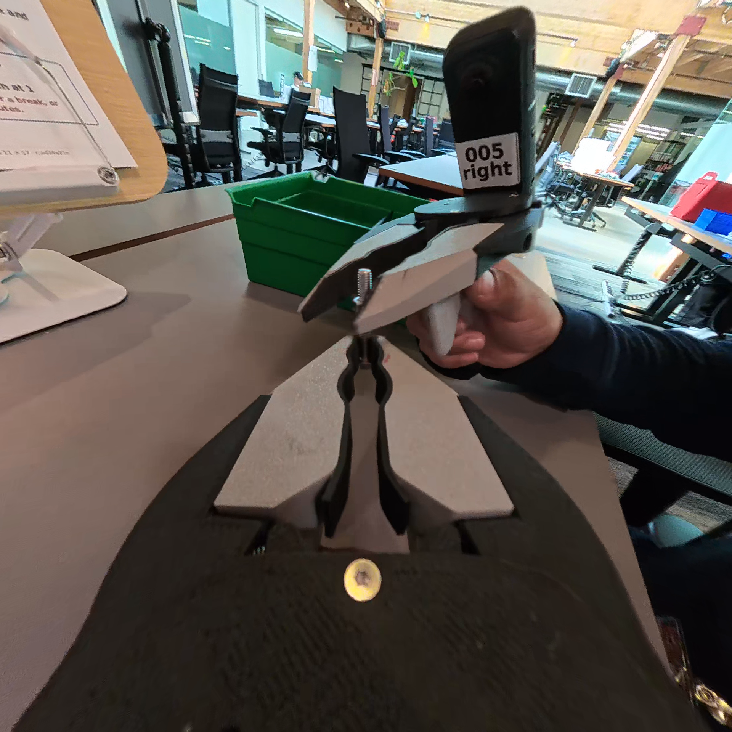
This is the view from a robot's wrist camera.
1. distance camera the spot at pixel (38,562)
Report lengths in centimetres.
14.6
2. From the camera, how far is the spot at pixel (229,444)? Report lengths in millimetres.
79
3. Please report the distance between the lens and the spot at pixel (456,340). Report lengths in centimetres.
21.8
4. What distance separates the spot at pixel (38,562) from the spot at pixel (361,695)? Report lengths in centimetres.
19.5
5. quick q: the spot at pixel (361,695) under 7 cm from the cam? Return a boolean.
true
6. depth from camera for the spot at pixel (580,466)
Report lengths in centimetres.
24.8
